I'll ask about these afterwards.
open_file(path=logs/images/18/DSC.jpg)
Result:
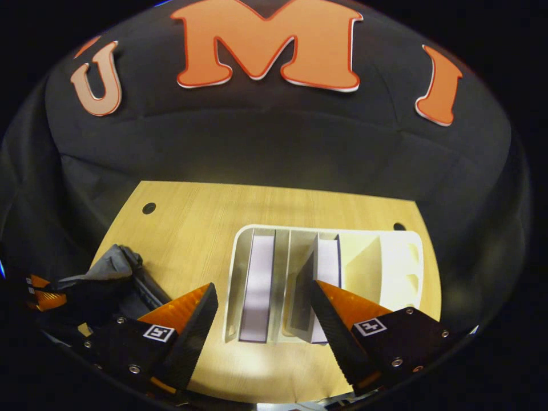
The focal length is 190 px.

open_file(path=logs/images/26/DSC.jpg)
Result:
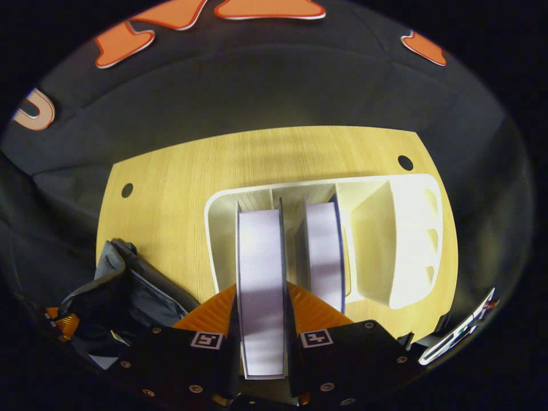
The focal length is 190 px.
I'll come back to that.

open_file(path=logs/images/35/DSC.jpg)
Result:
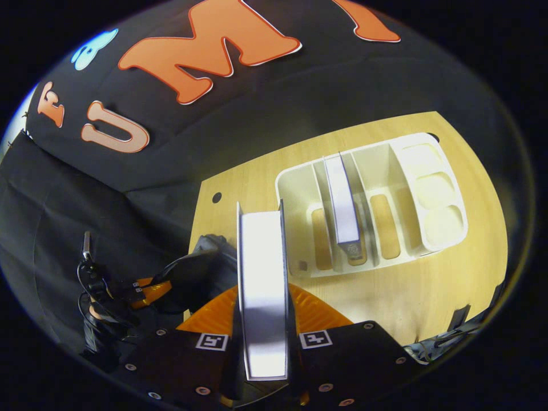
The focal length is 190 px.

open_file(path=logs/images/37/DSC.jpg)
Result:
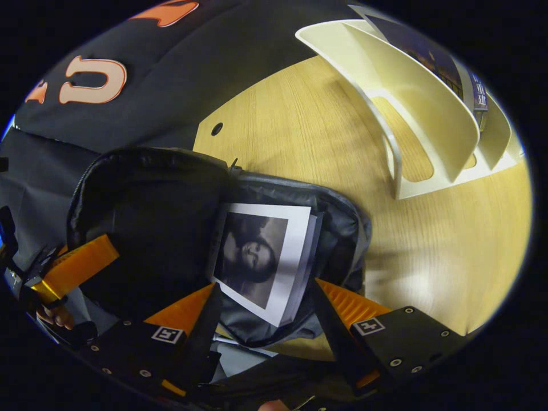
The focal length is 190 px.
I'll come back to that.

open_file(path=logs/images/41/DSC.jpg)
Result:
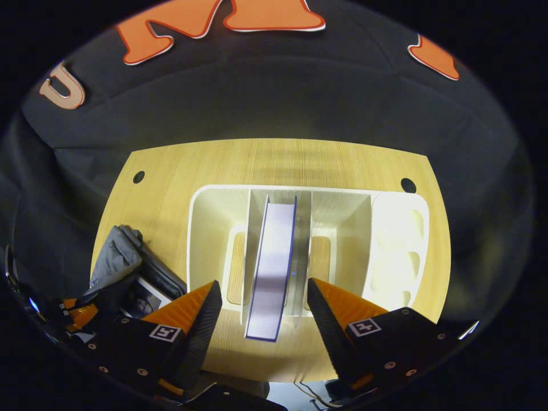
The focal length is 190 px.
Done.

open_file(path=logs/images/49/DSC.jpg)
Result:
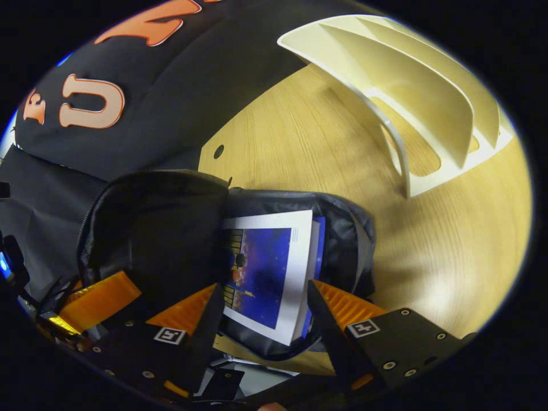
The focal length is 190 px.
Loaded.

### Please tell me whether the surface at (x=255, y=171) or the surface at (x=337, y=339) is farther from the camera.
surface at (x=255, y=171)

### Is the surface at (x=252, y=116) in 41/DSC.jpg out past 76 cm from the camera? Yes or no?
no

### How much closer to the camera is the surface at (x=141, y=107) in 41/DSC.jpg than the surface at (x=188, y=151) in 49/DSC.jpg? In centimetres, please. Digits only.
36.1

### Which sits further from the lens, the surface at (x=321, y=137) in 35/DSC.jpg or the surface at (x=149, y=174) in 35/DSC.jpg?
surface at (x=149, y=174) in 35/DSC.jpg

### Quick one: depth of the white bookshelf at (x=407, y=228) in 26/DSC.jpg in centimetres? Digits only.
21.4

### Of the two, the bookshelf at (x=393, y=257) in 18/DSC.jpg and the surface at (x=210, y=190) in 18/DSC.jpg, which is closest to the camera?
bookshelf at (x=393, y=257) in 18/DSC.jpg

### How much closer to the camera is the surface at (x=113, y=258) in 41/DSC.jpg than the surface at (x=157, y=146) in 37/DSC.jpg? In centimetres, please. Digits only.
38.5

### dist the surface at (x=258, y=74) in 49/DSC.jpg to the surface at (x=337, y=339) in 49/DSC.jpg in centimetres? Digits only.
63.1

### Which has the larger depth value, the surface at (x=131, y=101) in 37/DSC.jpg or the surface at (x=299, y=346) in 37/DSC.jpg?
surface at (x=131, y=101) in 37/DSC.jpg

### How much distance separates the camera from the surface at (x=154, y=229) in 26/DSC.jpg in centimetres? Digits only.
41.8

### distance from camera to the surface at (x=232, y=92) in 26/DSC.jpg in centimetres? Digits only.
32.2

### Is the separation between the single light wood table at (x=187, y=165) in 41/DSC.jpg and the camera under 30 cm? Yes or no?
no

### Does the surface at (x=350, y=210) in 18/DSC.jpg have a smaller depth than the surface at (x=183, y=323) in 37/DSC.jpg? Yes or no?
no

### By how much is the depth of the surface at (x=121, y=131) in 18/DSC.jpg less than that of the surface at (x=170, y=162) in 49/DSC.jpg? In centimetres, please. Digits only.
33.6

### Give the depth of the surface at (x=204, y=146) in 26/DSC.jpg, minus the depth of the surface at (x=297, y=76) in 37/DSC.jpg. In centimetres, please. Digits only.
11.2

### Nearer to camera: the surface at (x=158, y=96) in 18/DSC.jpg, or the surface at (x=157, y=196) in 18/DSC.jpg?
surface at (x=158, y=96) in 18/DSC.jpg

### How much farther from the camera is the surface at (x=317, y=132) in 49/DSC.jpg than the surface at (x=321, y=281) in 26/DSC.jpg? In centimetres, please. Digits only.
15.9

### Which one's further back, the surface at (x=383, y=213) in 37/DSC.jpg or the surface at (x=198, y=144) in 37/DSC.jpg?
surface at (x=198, y=144) in 37/DSC.jpg

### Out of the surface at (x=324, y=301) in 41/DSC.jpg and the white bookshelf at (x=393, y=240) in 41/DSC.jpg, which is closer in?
surface at (x=324, y=301) in 41/DSC.jpg

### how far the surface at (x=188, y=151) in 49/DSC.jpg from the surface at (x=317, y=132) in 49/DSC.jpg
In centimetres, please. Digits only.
58.8

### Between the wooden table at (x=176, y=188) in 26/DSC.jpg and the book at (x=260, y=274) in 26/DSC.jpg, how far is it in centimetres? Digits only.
43.5

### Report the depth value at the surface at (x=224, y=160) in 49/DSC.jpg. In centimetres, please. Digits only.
50.6

